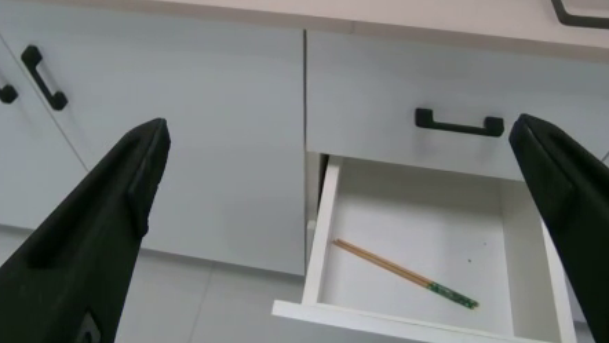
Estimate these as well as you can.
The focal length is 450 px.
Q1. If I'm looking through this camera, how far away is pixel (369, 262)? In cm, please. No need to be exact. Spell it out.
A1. Seventy-two centimetres

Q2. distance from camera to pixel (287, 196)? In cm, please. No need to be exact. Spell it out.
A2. Seventy-three centimetres

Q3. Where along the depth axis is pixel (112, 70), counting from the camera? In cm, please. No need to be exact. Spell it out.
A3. Fifty-seven centimetres

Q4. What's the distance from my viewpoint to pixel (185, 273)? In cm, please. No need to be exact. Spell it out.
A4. One hundred five centimetres

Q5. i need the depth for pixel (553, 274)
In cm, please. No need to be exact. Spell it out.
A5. Fifty-seven centimetres

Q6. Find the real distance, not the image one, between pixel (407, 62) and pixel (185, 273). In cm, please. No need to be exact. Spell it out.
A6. Seventy-eight centimetres

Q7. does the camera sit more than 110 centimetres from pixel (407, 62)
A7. No

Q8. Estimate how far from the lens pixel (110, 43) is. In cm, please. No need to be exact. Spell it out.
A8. Fifty-three centimetres

